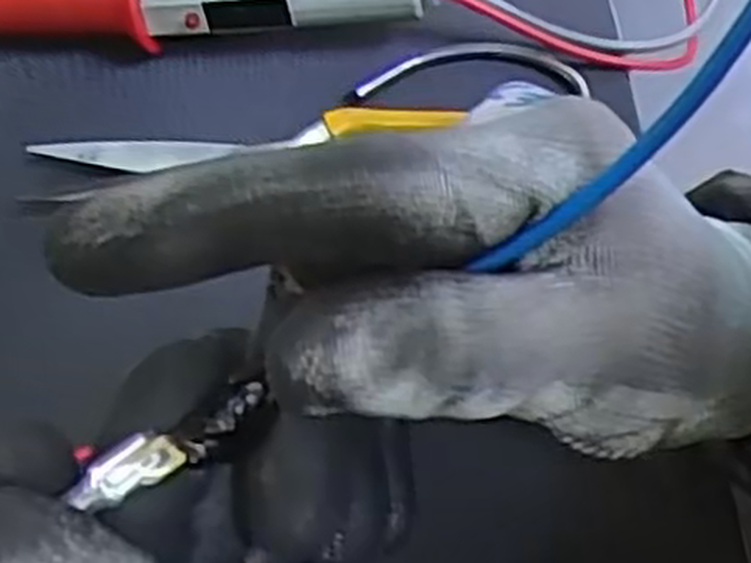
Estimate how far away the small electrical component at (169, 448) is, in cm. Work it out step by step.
Opposite edges: (63, 500), (267, 396)
Actual span ≈ 4.1 cm
Span in pixels = √((267 - 63)² + (500 - 396)²) = 229 px
Focal length ≈ 1080 px
Distance from the camera = focal length · actual span / span in pixels = 1080 · 4.1 / 229 = 19.3 cm
